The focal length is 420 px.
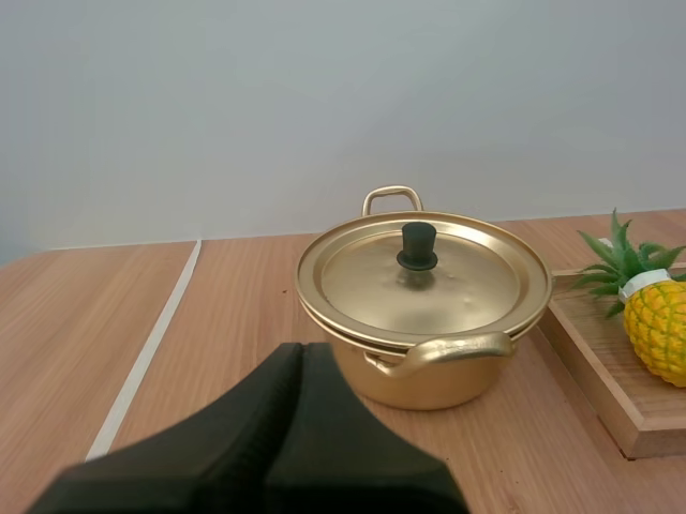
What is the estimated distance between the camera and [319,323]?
24.9cm

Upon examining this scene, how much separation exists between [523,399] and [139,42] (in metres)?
0.445

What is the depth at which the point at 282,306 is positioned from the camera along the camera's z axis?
37.6 centimetres

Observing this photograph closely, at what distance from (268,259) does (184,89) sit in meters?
0.190

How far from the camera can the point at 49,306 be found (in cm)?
39.2

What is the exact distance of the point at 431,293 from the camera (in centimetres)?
25.6

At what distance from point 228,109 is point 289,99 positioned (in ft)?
0.207

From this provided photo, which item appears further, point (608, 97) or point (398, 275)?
point (608, 97)

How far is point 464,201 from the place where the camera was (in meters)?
0.491

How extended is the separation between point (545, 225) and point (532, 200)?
3.3 centimetres

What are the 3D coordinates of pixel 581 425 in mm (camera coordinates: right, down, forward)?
(143, 106, 256)

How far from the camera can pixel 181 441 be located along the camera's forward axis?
6.5 centimetres

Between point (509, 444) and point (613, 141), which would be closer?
point (509, 444)

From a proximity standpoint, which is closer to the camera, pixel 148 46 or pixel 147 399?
pixel 147 399

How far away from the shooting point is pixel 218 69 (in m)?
0.401

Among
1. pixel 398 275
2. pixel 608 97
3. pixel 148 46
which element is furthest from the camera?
pixel 608 97

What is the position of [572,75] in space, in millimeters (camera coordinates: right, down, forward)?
(228, -185, 423)

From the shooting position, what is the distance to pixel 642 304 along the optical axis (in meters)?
0.273

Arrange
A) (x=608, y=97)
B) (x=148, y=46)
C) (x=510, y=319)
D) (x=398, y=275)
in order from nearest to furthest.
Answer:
1. (x=510, y=319)
2. (x=398, y=275)
3. (x=148, y=46)
4. (x=608, y=97)

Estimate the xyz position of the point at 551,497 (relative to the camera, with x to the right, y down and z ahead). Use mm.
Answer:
(107, 129, 220)

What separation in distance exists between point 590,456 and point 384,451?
0.238m

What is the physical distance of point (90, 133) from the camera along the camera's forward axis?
1.398ft

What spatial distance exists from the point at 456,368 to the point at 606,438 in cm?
10.8
